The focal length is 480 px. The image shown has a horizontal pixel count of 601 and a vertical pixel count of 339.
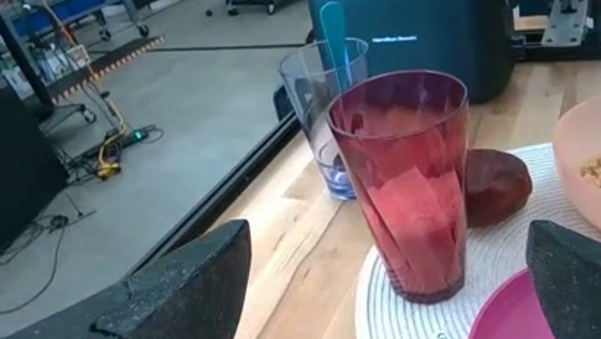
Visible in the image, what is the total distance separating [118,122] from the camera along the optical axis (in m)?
3.108

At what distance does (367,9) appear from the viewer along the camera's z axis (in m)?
0.552

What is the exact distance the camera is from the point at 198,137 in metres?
2.696

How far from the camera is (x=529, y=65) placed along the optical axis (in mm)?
618

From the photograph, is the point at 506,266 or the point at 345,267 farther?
the point at 345,267

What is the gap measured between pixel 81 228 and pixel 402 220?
221.7 centimetres

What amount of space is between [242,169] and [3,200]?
2139 millimetres

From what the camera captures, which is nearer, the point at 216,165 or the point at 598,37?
the point at 598,37

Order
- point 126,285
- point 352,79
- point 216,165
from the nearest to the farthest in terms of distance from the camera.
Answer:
point 126,285 < point 352,79 < point 216,165

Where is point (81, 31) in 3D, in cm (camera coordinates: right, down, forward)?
(-205.2, -130.5, 465.6)

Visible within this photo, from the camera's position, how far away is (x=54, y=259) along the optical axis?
2095 mm

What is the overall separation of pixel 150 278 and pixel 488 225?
14.17 inches

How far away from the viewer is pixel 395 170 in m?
0.282

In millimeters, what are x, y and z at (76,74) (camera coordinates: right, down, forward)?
(-1633, -705, 3646)

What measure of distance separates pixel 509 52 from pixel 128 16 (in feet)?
16.395

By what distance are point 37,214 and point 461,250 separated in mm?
2533

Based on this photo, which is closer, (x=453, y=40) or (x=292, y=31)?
(x=453, y=40)

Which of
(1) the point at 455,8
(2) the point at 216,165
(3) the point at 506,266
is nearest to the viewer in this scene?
(3) the point at 506,266

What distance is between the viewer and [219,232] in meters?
0.100

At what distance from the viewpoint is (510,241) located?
37.8 centimetres

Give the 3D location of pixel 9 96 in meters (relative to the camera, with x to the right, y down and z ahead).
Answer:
(-1.375, -0.351, 2.385)

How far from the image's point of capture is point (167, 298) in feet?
0.234

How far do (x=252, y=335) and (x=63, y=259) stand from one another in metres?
1.961
